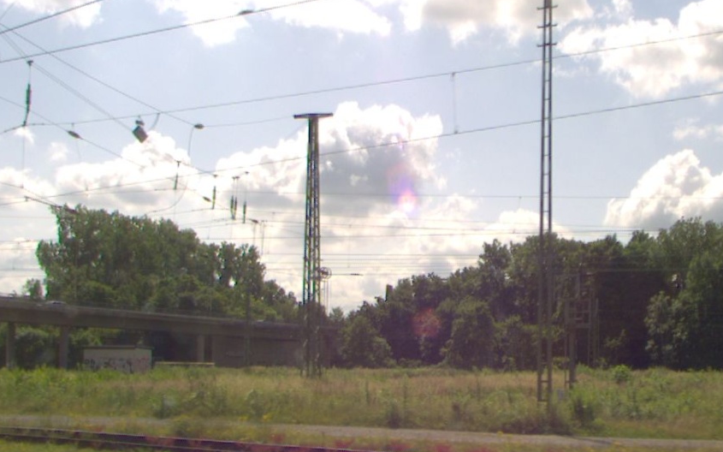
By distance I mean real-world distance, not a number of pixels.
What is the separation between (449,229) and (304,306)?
40.4ft

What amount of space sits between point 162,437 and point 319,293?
24989 mm

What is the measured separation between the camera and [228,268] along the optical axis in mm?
35094

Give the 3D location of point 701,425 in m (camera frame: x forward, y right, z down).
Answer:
(22.49, 9.56, 5.33)

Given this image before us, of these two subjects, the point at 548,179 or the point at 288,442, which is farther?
the point at 548,179

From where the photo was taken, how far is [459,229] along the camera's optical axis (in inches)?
1303

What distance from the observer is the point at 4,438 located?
63.7 ft

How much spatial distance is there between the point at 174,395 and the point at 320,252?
54.9 feet

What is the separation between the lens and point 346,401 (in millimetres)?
26482

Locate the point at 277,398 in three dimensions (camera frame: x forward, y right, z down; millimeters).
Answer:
(27390, -2732, 5444)

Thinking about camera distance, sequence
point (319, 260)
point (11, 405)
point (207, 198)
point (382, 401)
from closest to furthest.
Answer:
point (382, 401) < point (11, 405) < point (207, 198) < point (319, 260)

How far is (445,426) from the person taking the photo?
894 inches

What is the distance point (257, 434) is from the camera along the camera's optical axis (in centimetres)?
1897

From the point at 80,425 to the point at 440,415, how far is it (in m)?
9.87

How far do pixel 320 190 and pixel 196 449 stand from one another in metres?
28.9

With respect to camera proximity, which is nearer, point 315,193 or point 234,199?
point 234,199

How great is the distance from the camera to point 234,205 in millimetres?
35244

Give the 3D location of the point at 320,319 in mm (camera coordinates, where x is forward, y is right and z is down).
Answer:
(43761, -2105, 4703)

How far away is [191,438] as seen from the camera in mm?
18469

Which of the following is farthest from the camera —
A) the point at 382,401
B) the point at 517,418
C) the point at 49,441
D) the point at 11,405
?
the point at 11,405

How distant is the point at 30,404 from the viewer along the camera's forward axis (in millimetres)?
28285

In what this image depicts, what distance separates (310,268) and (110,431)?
22910 millimetres

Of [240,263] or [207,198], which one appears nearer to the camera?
[207,198]
